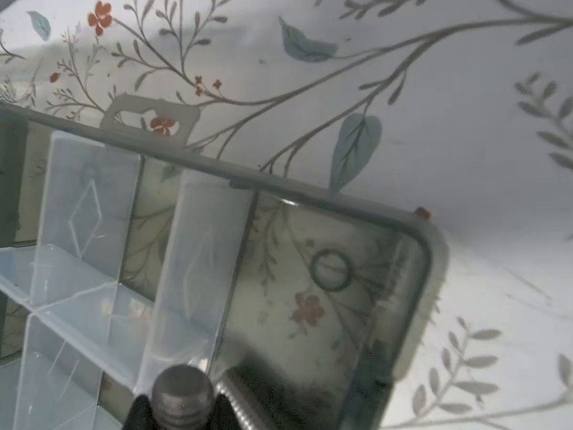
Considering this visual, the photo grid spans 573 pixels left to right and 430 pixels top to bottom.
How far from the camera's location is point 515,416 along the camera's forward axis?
0.14 m

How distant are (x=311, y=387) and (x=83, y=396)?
12.4 cm

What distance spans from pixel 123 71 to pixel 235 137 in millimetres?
78

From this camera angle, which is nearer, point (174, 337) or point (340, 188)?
point (174, 337)

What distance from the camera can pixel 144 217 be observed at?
17.4 cm

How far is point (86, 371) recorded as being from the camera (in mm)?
170

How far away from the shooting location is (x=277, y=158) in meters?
0.15

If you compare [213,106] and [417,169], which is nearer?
[417,169]

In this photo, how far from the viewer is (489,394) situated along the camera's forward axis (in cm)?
13.7

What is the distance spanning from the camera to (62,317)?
0.13 metres

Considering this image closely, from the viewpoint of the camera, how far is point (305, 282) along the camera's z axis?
0.496 ft

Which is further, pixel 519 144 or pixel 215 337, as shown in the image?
pixel 215 337

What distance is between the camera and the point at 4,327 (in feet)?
0.59

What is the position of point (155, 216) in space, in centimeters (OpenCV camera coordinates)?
(-6.8, 0.1, 17.2)

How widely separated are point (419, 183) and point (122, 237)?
0.14 meters

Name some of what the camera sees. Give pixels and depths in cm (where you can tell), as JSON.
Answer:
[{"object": "silver screw", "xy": [182, 429], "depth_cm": 7.7}, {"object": "grey-green organiser box", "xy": [427, 256]}]

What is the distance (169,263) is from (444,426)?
0.11 m

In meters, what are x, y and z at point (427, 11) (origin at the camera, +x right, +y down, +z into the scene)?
(0.044, -0.064, 0.137)
